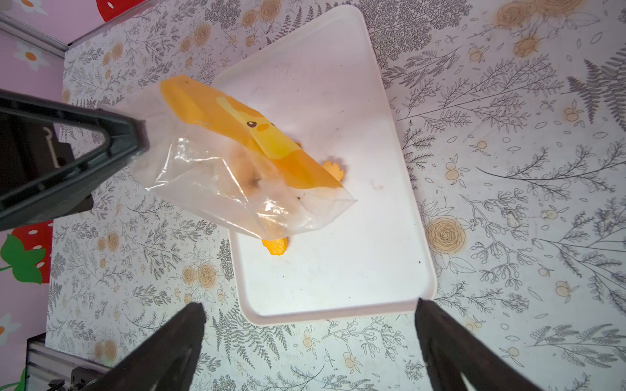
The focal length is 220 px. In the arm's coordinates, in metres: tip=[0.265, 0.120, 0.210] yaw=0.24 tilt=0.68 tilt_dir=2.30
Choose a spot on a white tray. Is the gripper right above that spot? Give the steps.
White tray: pixel (355, 267)
Going straight down, the gripper lands at: (365, 254)
Offset right in the picture: about -0.012 m
Offset up in the picture: about -0.017 m
Picture right, in the arm's axes = (cos(yaw), sin(yaw)) = (cos(0.24), sin(0.24)) = (0.971, 0.238)
Picture up, in the arm's axes = (-sin(yaw), cos(yaw)) = (-0.238, 0.971)
Move = offset right * picture right + offset up * picture up = -0.012 * (0.971, 0.238) + (-0.017) * (-0.238, 0.971) = (-0.008, -0.019) m
Goal = tip + move = (0.265, 0.120) + (-0.008, -0.019) = (0.257, 0.101) m
Distance to move = sqrt((-0.008)^2 + (-0.019)^2) = 0.021 m
Lined up (within 0.02 m)? 0.021 >= 0.02, so no
